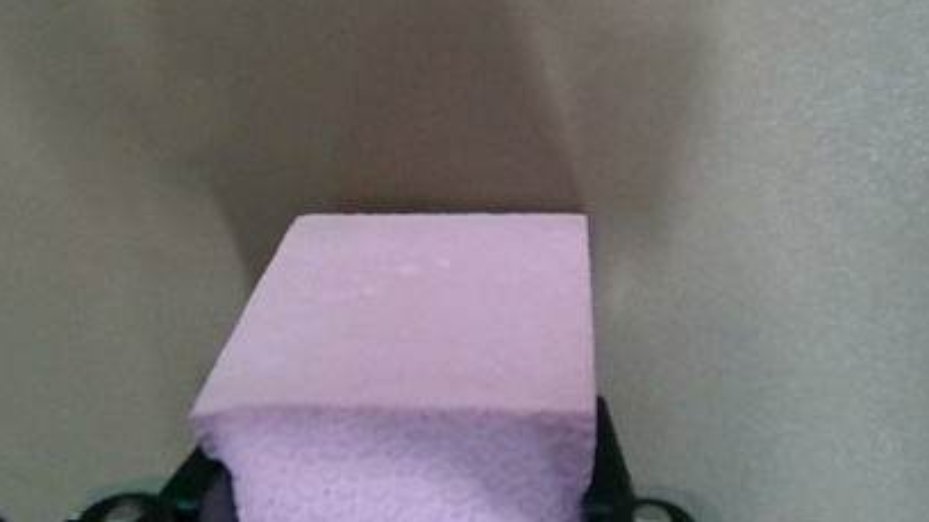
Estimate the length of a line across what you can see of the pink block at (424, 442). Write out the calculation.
Physical size: about 5.4 cm
Endpoints: (203, 442), (593, 442)
Size in the image = 593 - 203 = 390 px
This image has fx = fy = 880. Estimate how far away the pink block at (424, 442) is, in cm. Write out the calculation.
Depth = focal length * physical size / size in the image = 880 * 5.4 / 390 = 12.2 cm
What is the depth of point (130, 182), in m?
0.190
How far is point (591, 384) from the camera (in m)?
0.122
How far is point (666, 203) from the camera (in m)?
0.168
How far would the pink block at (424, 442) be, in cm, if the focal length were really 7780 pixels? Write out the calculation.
Depth = focal length * physical size / size in the image = 7780 * 5.4 / 390 = 107.7 cm
